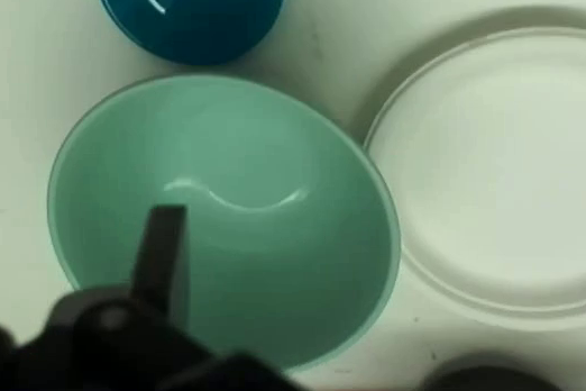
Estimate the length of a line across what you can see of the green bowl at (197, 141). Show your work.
Actual size ≈ 16.4 cm
Opposite edges: (68, 138), (390, 288)
Size in pixels = √((390 - 68)² + (288 - 138)²) = 355 px
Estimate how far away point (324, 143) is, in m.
0.403
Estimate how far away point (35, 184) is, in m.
0.500
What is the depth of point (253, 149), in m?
0.442
